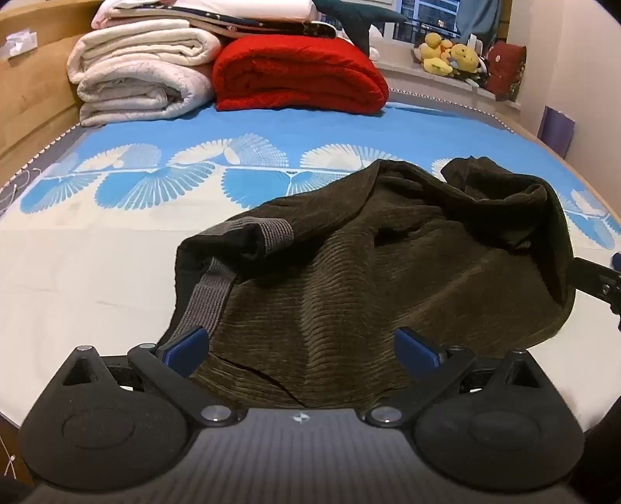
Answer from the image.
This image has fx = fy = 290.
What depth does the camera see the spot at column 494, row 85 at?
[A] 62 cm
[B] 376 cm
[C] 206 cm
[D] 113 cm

[D]

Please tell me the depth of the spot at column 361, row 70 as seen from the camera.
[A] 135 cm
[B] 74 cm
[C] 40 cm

[B]

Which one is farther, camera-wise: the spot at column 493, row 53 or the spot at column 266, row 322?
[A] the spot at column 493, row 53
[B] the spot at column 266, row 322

[A]

